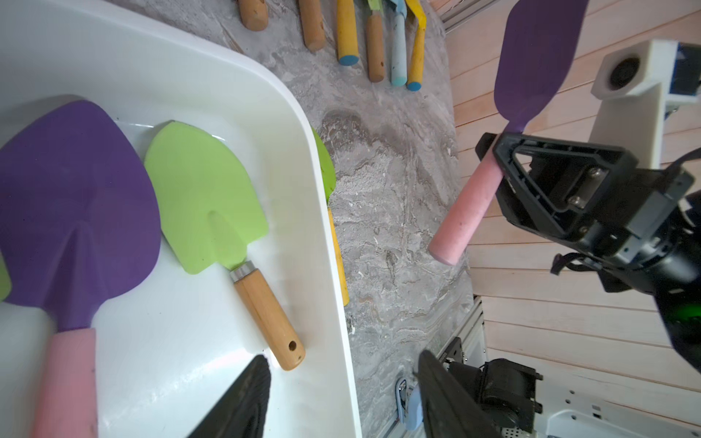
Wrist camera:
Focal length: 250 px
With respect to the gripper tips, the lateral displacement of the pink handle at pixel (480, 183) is 3.8in right.
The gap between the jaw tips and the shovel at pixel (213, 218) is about 5.5in.
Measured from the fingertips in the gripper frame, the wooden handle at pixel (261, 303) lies 2.5in left, 1.9in down and 3.1in forward.
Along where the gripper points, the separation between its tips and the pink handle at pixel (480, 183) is 4.1in.
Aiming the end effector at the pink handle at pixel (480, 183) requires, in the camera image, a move up.
